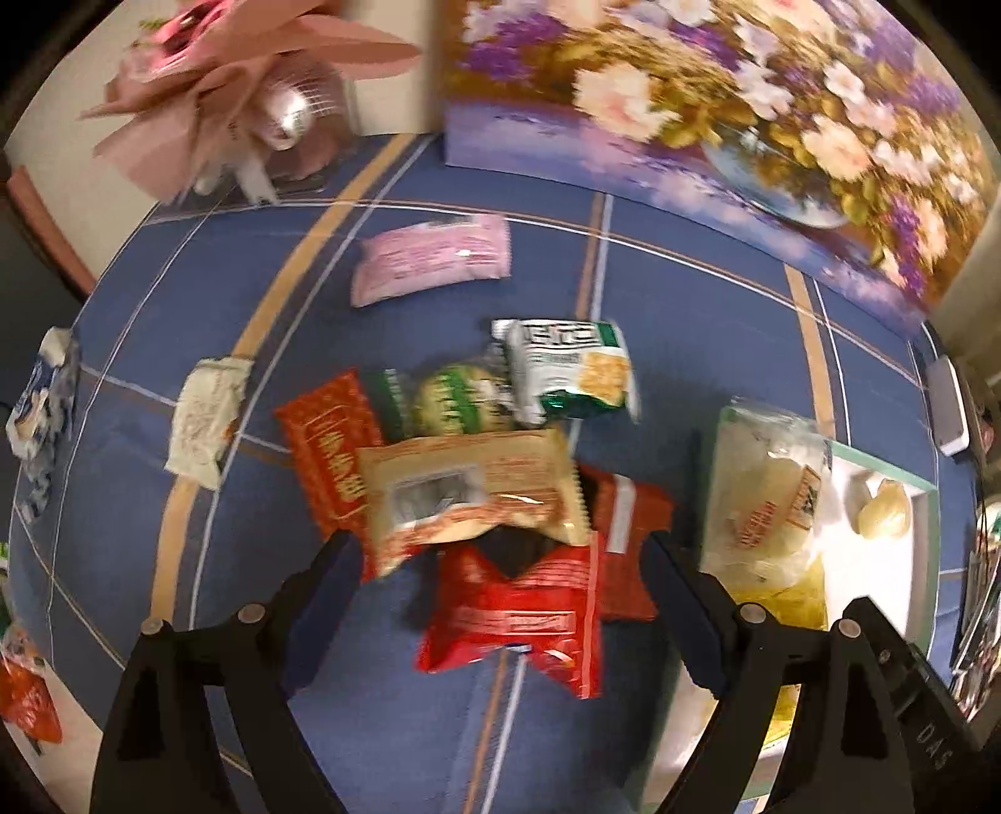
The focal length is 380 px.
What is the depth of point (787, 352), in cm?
24.0
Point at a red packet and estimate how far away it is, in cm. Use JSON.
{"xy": [518, 619], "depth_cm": 13.6}
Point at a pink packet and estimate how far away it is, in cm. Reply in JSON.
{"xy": [432, 257], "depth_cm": 22.0}
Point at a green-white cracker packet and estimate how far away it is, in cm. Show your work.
Location: (569, 370)
Endpoints: (508, 374), (631, 364)
Apparent size = sqrt((631 - 508)^2 + (374 - 364)^2) = 123 px
True size: about 6.8 cm
Distance = focal length * true size / apparent size = 380 * 6.8 / 123 = 21.0 cm
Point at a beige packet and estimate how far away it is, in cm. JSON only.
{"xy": [470, 494], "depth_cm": 14.8}
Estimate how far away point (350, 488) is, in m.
0.187
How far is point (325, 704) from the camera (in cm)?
15.2
